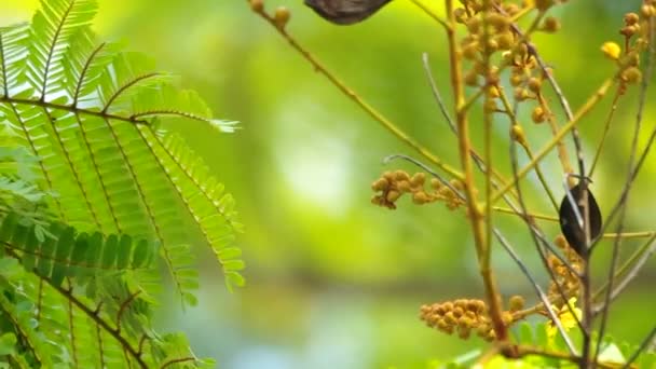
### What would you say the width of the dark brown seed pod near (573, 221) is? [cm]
2 cm

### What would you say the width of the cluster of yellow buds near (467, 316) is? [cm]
2 cm

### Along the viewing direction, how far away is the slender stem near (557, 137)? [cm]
92 cm

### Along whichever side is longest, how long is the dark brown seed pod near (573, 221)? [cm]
4 cm

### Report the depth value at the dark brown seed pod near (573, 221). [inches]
40 in

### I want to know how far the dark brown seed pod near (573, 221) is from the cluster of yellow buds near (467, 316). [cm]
8 cm

